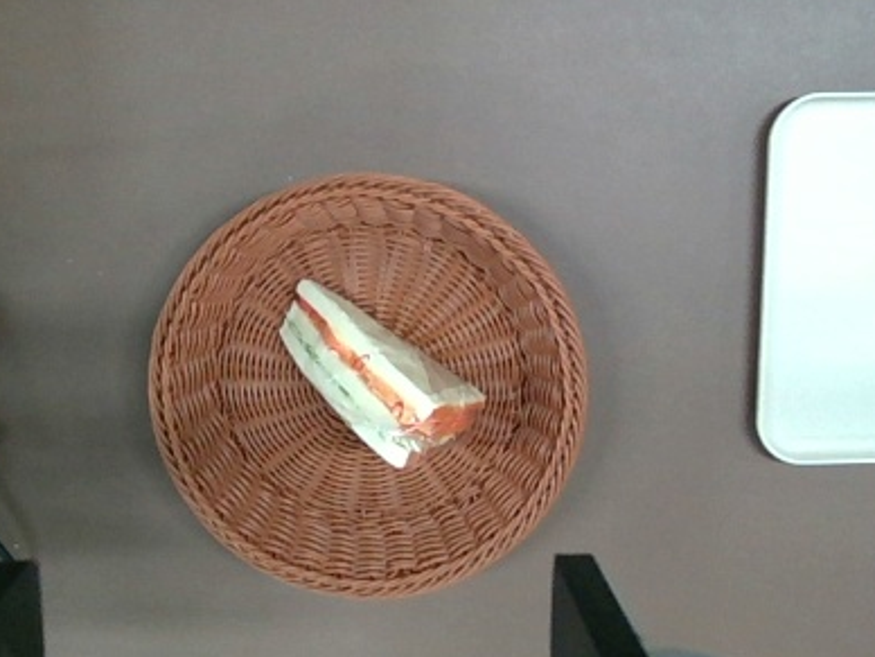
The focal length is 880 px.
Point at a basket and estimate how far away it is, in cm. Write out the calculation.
Location: (271, 468)
Endpoints: (149, 386), (585, 386)
Size in pixels = 585 - 149 = 436 px
Real size ≈ 28.8 cm
Distance = focal length × real size / size in pixels = 880 × 28.8 / 436 = 58.1 cm
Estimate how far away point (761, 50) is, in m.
0.597
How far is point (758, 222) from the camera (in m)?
0.615
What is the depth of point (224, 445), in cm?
62.3
